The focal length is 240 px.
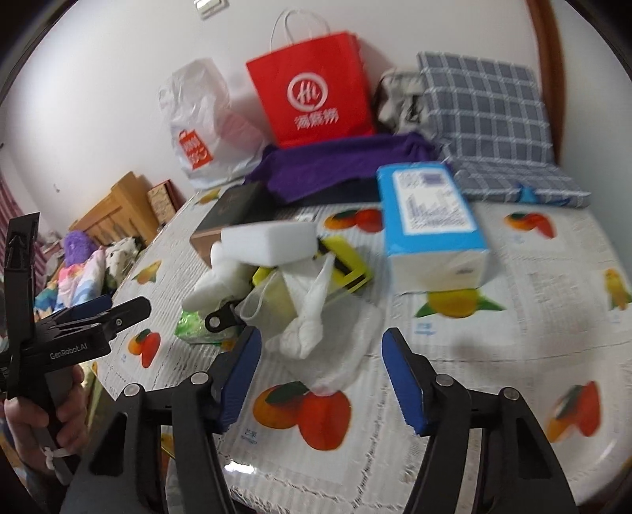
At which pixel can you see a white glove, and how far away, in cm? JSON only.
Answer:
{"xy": [215, 282], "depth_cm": 22.3}

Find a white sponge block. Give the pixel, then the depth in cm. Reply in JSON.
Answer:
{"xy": [270, 241], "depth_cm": 17.6}

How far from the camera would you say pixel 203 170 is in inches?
20.16

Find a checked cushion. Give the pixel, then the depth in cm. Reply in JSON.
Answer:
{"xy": [486, 114], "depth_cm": 29.3}

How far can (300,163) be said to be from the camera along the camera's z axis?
49.5 centimetres

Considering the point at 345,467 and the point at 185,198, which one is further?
the point at 185,198

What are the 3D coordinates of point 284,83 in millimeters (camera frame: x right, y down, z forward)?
(-77, -388, 398)

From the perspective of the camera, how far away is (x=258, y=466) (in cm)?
14.2

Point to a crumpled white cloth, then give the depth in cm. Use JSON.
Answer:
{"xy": [313, 320], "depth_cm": 17.9}

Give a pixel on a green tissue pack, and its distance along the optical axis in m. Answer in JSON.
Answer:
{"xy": [194, 327], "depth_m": 0.230}

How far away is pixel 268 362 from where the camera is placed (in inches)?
8.28

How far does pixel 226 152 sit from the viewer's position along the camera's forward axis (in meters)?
0.477

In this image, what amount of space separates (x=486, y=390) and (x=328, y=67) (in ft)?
1.791

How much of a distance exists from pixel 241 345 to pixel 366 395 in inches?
4.75

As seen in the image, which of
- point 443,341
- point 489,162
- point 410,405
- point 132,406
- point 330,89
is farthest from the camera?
point 330,89

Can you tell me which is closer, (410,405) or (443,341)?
(410,405)

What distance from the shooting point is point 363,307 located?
0.226 metres

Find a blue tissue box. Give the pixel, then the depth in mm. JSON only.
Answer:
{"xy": [430, 222], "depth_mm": 196}

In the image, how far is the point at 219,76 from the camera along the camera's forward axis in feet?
1.256

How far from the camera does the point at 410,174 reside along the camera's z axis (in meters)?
0.255

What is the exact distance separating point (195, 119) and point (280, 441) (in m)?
0.579

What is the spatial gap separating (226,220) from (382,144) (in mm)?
346

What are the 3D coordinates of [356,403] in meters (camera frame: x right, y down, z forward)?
(0.027, 0.104, 0.166)
